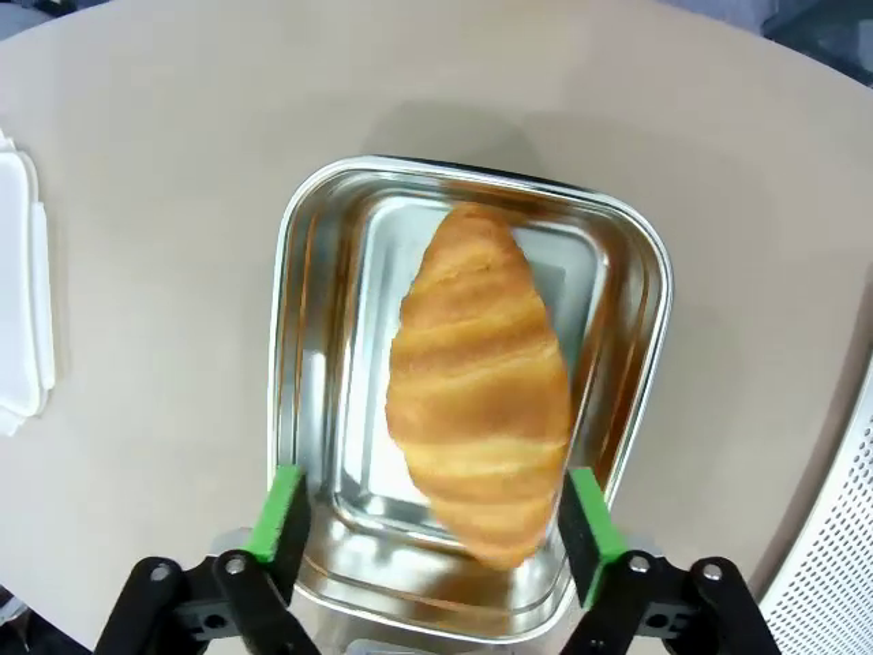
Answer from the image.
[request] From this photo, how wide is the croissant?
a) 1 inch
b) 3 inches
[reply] b
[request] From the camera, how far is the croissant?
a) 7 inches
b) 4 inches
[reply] a
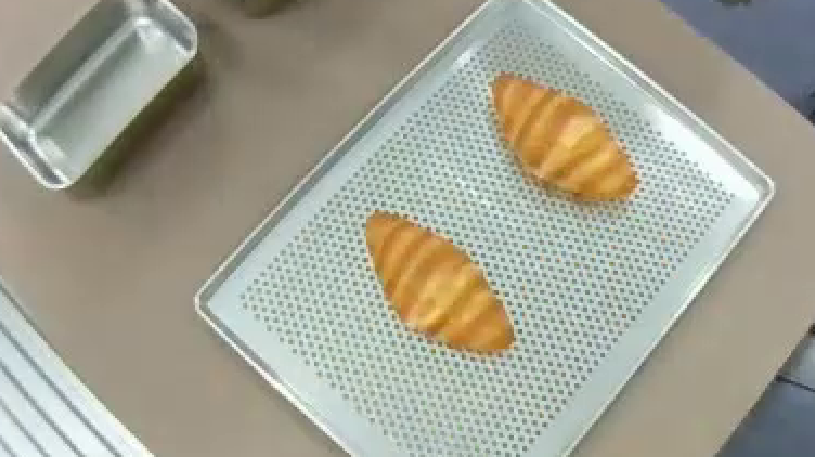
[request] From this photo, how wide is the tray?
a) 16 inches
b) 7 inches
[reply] a
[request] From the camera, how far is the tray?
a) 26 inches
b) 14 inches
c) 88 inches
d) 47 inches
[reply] a
